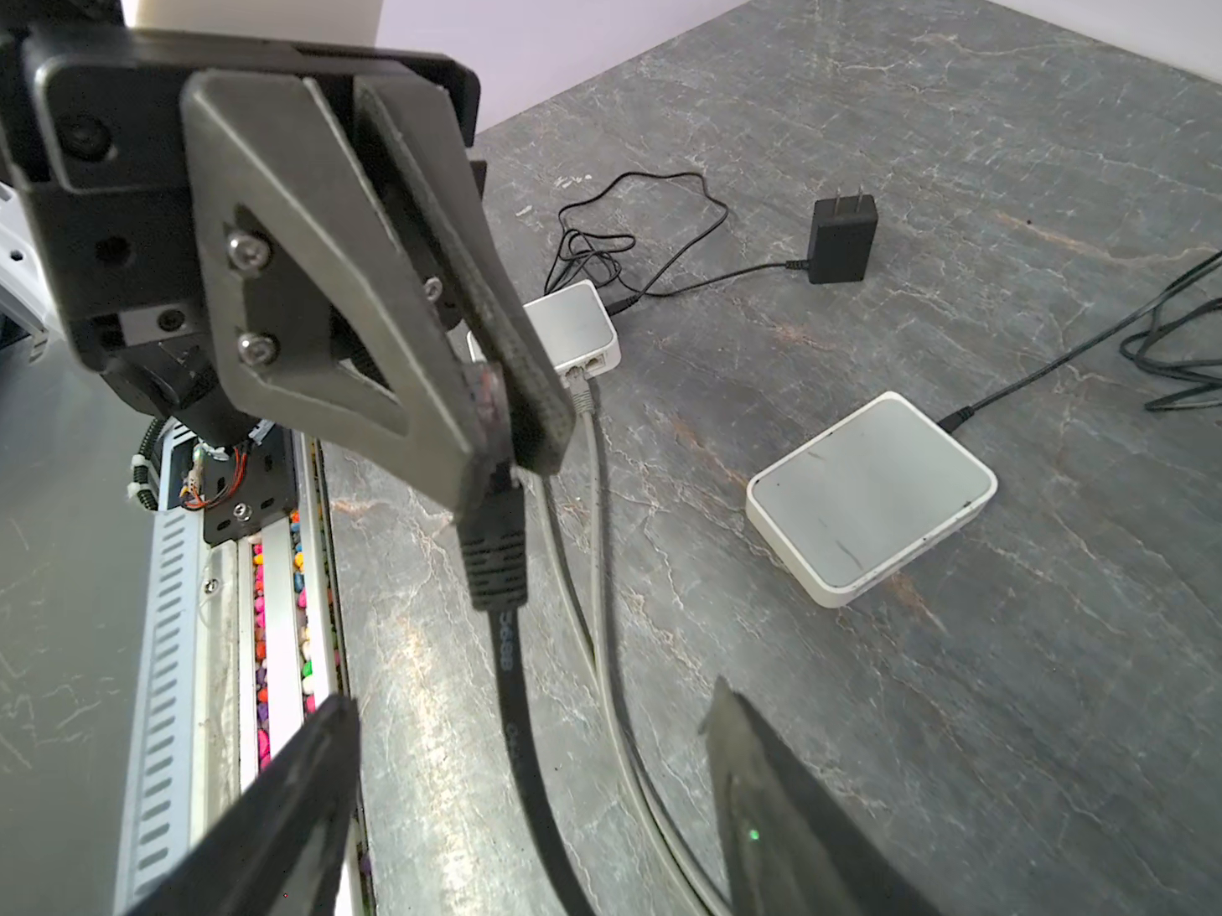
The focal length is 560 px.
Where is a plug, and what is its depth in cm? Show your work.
Pixel: (844, 218)
Endpoints: (810, 234), (872, 242)
Apparent size = √((872 - 810)² + (242 - 234)²) = 63 px
Real size ≈ 3.9 cm
Distance from the camera = focal length · real size / apparent size = 560 · 3.9 / 63 = 34.7 cm
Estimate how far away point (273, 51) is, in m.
0.114
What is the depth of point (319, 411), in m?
0.113
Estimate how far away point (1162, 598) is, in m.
0.253
